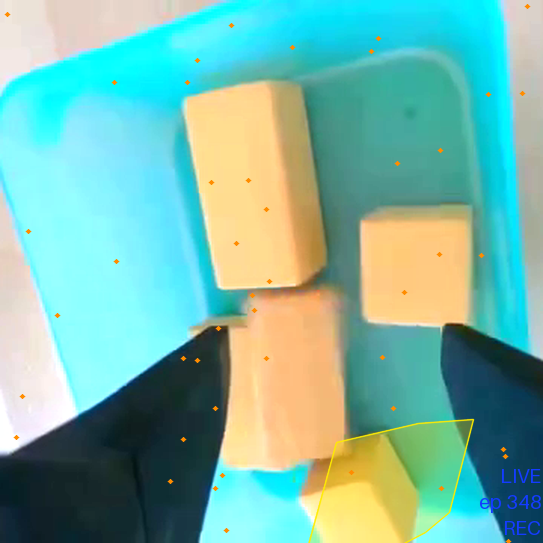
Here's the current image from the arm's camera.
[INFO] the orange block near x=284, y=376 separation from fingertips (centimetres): 6.6
